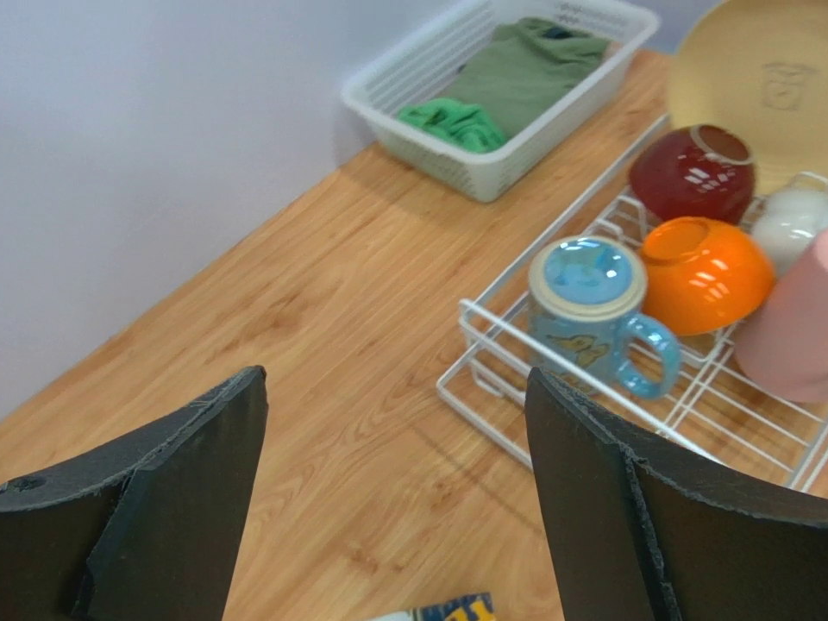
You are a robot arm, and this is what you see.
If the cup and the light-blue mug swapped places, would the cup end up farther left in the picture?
yes
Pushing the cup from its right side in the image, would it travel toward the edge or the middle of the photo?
the middle
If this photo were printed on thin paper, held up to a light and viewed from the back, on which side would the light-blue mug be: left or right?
left
